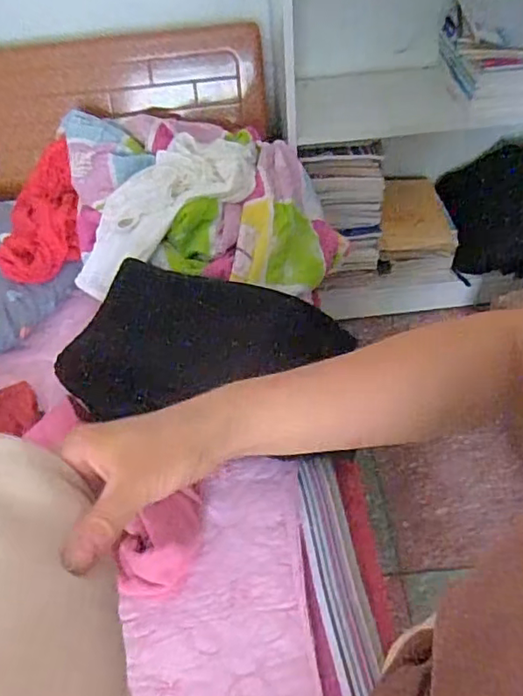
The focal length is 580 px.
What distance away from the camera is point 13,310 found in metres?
1.152

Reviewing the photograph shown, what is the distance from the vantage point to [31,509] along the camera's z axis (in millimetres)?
306

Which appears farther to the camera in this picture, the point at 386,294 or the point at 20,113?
the point at 386,294

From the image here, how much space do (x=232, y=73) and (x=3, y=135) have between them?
604 millimetres

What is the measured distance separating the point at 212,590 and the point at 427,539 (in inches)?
26.16

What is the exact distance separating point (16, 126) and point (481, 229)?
1.275 meters

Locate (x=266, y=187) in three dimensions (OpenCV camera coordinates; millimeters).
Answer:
(11, -325, 1155)

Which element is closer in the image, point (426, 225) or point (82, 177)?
point (82, 177)

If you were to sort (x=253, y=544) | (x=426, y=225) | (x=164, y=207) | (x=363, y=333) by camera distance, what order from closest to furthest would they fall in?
1. (x=253, y=544)
2. (x=164, y=207)
3. (x=426, y=225)
4. (x=363, y=333)

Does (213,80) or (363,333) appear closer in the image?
(213,80)

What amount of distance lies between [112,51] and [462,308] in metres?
1.216

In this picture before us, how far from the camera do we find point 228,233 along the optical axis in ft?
3.758

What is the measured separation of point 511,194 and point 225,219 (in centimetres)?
95.1

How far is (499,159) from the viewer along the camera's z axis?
5.454 ft

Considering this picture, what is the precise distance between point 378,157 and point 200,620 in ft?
3.515

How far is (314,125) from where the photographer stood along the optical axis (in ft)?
4.954

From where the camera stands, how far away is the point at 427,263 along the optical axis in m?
1.638

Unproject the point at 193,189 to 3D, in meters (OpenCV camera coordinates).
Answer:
(-0.137, -0.318, 1.142)

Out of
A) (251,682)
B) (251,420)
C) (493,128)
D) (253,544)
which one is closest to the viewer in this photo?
(251,420)

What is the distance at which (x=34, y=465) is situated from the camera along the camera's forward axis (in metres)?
0.319

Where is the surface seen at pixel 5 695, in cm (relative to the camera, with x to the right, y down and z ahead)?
(-10.5, 14.1, 25.0)

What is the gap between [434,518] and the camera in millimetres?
1348

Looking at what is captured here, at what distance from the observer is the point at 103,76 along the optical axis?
139.2cm
